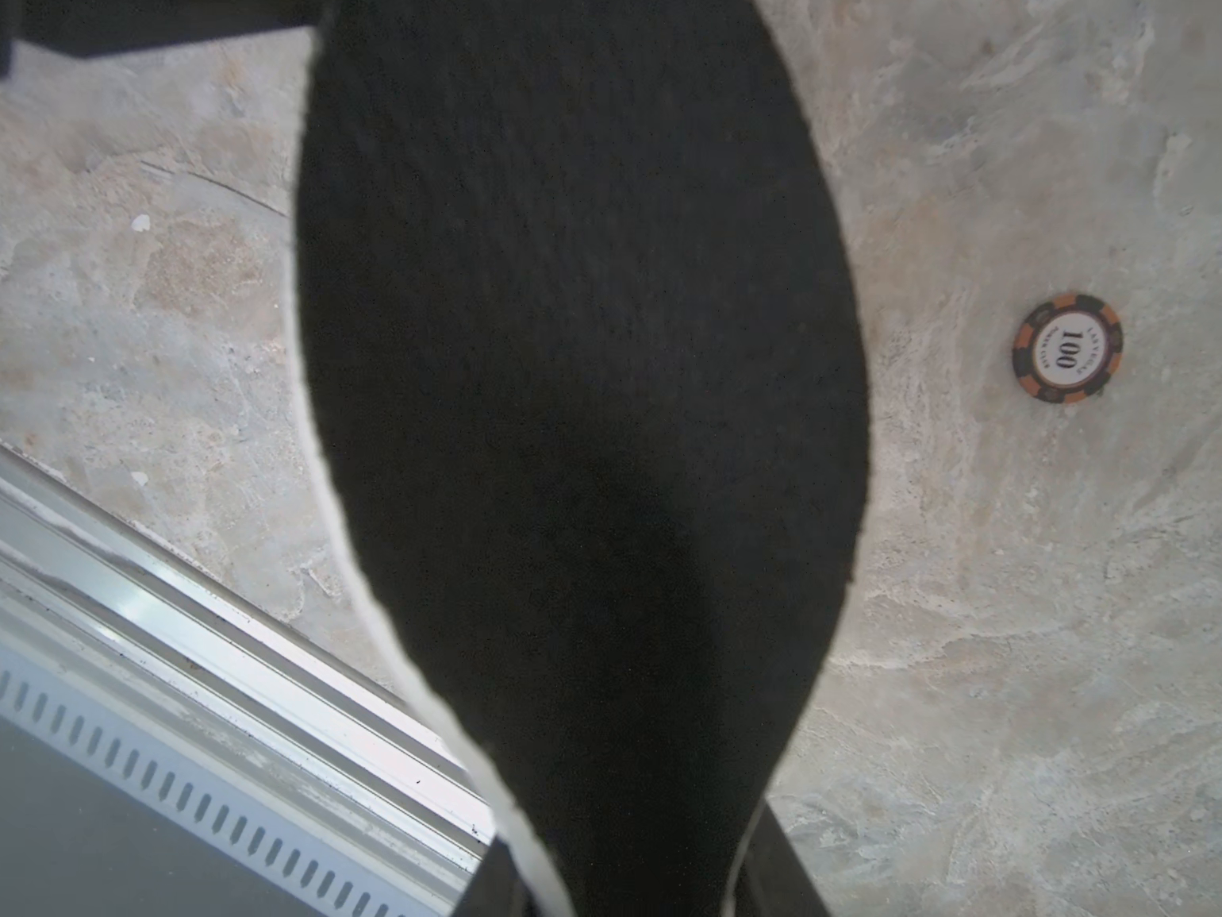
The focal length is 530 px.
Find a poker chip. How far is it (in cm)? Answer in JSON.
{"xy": [1070, 339], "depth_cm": 21.9}
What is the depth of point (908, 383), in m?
0.228
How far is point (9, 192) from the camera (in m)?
0.246
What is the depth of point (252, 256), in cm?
24.1
